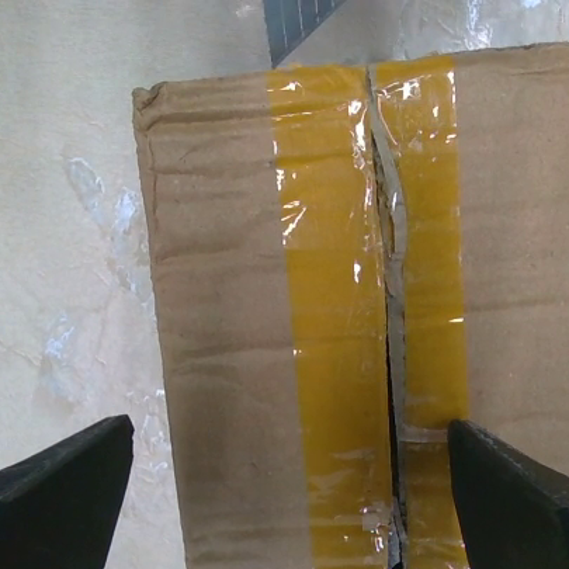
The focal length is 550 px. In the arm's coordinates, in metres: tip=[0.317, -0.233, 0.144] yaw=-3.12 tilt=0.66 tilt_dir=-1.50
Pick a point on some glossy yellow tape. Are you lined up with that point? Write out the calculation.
Glossy yellow tape: at (319, 104)
Spot straight below the gripper: (287, 431)
Offset right in the picture ≈ 0.008 m
Offset up in the picture ≈ 0.082 m
Picture right, in the arm's axes = (cos(yaw), sin(yaw)) = (cos(-3.12), sin(-3.12)) = (-1.000, -0.022)
Picture up, in the arm's axes = (-sin(yaw), cos(yaw)) = (0.022, -1.000)
Move = offset right · picture right + offset up · picture up = 0.008 · (-1.000, -0.022) + 0.082 · (0.022, -1.000) = (-0.006, -0.082) m
Target = tip + move = (0.317, -0.233) + (-0.006, -0.082) = (0.311, -0.315) m
Length of the move = √((-0.006)² + (-0.082)²) = 0.082 m
Lined up (within 0.02 m)? 0.082 ≥ 0.02, so no
